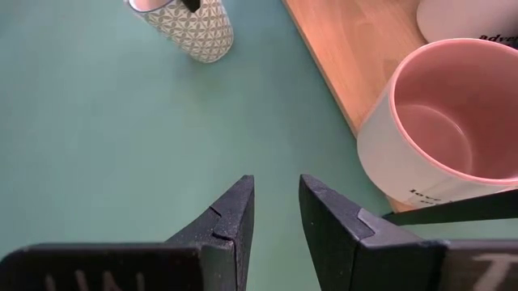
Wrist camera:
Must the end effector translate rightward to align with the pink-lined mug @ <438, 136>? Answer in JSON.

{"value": true}

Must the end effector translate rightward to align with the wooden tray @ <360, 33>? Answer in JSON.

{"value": true}

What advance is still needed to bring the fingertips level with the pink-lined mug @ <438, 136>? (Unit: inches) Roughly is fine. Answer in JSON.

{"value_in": 5}

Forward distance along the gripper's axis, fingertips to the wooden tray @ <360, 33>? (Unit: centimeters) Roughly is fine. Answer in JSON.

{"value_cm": 23}

